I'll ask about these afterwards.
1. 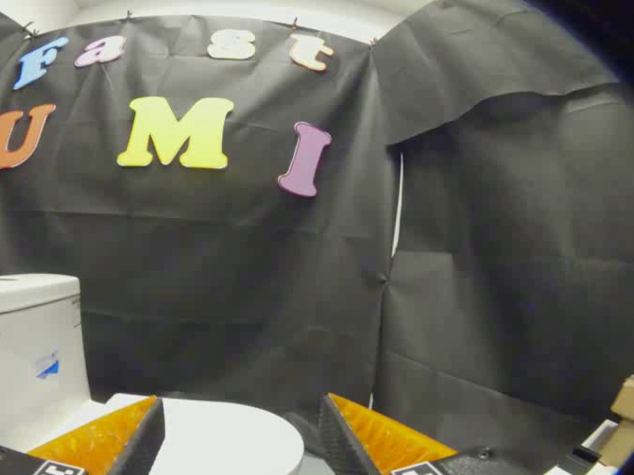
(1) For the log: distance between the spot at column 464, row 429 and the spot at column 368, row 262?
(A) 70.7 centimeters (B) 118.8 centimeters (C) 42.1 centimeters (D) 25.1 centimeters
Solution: (A) 70.7 centimeters
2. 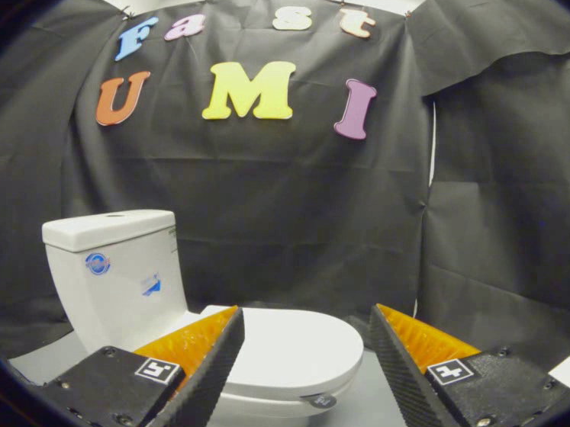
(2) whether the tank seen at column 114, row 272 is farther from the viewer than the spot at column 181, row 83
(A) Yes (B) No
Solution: (B) No
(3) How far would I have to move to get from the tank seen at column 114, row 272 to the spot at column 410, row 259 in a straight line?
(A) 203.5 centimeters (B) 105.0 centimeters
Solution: (B) 105.0 centimeters
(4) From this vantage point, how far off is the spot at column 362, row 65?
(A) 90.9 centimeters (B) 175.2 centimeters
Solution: (A) 90.9 centimeters
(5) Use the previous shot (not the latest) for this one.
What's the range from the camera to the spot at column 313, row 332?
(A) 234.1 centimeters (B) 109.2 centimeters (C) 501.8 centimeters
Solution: (B) 109.2 centimeters
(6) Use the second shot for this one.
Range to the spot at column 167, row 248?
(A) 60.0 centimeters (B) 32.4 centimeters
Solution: (A) 60.0 centimeters
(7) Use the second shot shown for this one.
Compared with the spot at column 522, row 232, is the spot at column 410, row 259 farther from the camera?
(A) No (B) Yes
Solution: (B) Yes
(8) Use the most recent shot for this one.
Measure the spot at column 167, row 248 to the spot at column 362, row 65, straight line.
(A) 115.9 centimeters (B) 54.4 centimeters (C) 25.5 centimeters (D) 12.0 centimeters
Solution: (A) 115.9 centimeters
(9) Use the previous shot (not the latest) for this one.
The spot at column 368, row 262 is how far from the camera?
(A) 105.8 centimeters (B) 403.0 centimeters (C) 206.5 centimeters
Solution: (A) 105.8 centimeters
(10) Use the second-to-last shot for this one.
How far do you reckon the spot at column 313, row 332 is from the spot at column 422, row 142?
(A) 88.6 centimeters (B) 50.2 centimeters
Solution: (A) 88.6 centimeters
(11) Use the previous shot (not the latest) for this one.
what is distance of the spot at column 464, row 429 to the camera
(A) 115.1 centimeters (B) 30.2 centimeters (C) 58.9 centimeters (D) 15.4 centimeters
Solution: (C) 58.9 centimeters
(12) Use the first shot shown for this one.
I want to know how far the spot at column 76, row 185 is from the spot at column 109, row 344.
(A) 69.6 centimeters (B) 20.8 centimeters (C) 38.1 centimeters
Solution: (A) 69.6 centimeters
